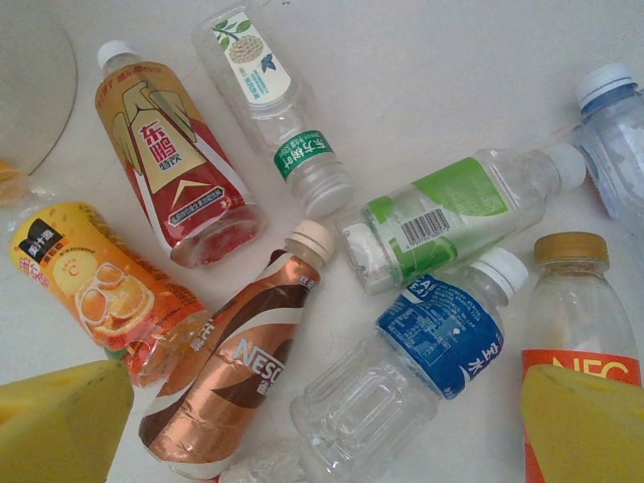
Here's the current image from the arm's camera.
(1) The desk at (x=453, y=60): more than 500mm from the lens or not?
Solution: No.
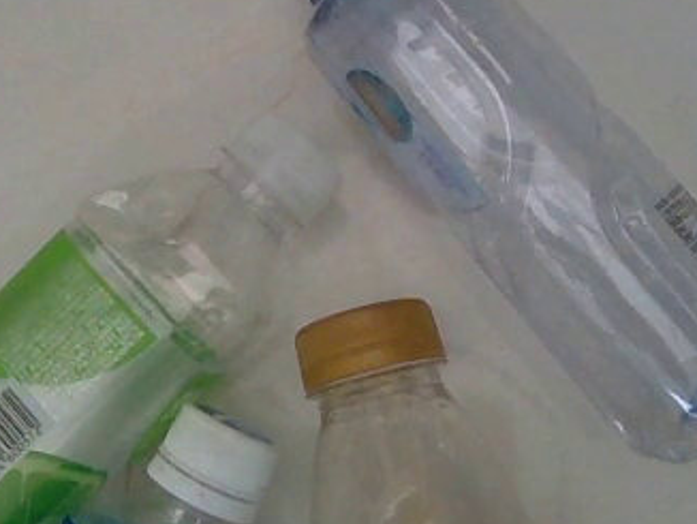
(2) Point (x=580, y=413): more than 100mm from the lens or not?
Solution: Yes.
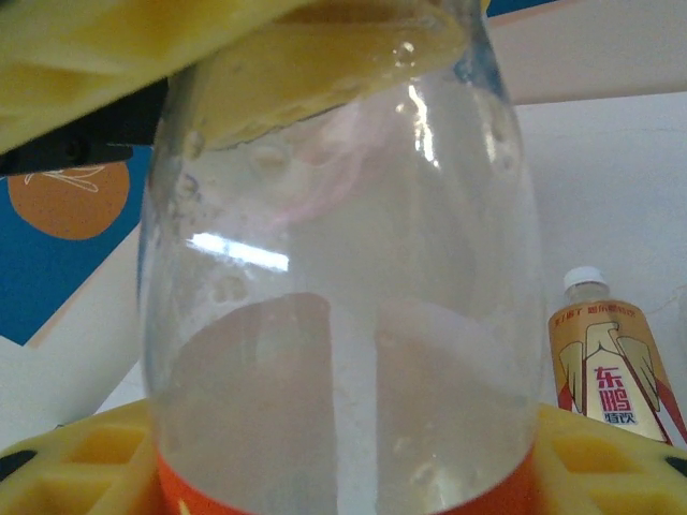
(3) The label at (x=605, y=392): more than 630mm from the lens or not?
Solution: No.
